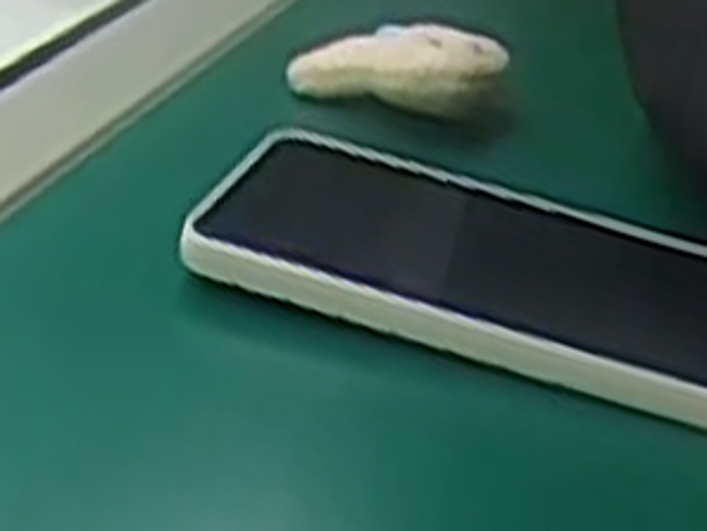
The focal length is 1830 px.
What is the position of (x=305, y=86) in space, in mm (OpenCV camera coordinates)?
(-15, -56, 585)

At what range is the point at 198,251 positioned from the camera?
1.506 ft

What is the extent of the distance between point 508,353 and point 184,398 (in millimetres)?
80

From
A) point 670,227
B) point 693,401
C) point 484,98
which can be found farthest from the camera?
point 484,98

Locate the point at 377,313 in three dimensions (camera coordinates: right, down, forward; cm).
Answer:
(0.6, 1.2, 44.7)

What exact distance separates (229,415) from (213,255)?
0.134 ft

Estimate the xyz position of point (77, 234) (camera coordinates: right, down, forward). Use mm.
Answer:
(-71, -8, 472)

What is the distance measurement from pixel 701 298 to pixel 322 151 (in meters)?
0.114

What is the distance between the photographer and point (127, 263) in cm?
47.3

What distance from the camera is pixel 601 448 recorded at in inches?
17.23

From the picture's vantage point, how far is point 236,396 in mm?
447

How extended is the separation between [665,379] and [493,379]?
1.63 inches

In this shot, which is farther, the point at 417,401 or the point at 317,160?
the point at 317,160

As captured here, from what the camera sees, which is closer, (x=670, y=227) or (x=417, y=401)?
(x=417, y=401)

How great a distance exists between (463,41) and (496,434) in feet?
0.551

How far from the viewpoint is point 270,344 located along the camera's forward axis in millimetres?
453

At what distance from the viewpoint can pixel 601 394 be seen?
0.440 m

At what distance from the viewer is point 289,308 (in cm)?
45.6

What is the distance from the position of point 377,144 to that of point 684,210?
0.290 feet

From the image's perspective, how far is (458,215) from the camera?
0.506 m

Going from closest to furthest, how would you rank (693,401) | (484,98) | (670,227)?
1. (693,401)
2. (670,227)
3. (484,98)

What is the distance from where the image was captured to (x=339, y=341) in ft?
1.481

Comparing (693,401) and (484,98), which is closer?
(693,401)
